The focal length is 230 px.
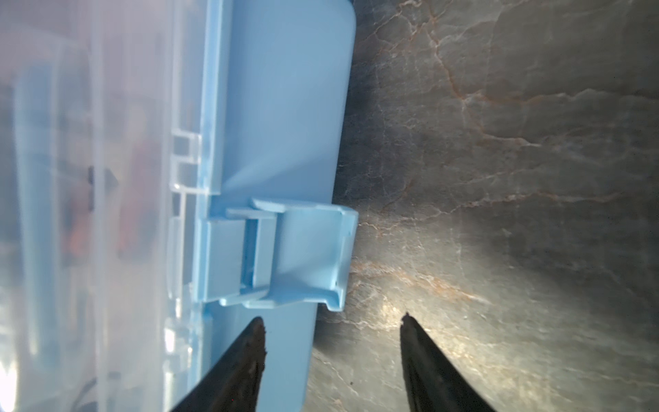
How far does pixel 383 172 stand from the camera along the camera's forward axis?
15.4cm

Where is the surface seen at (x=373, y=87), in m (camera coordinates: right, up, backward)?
(0.030, 0.071, -0.155)

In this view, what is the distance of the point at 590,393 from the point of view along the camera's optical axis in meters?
0.102

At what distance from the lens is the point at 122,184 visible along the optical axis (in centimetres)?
8.1

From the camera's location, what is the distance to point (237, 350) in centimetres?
7.6

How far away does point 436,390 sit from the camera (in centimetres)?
6.9

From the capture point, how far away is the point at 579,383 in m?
0.104

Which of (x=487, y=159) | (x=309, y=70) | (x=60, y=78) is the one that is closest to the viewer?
(x=60, y=78)

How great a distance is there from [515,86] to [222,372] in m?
0.164

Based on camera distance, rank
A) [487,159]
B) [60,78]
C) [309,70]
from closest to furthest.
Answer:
[60,78]
[309,70]
[487,159]

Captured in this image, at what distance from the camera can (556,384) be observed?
4.27 inches

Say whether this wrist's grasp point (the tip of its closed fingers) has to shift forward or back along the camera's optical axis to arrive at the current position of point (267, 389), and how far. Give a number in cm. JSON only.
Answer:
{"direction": "forward", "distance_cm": 2.1}

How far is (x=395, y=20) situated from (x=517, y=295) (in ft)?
0.530

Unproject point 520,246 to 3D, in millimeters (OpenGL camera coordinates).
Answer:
(94, -21, -114)

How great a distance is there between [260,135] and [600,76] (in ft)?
0.468

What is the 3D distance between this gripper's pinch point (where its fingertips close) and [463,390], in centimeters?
4.8

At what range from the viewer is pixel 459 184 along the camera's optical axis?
0.420 feet

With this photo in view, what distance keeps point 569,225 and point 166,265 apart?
16.9 centimetres

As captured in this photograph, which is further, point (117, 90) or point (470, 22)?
point (470, 22)

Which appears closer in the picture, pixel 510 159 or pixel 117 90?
pixel 117 90

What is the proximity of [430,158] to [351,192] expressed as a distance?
5.7 centimetres

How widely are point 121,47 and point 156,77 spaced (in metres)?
0.011

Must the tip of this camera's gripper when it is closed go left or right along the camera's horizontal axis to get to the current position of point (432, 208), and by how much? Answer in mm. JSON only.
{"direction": "right", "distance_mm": 60}

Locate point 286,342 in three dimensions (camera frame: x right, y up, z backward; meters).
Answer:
(-0.022, -0.066, -0.116)

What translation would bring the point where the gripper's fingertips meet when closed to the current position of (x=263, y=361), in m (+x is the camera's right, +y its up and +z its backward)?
(-0.028, -0.011, 0.000)

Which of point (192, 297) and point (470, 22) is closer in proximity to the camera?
point (192, 297)

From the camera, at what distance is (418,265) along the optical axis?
143mm
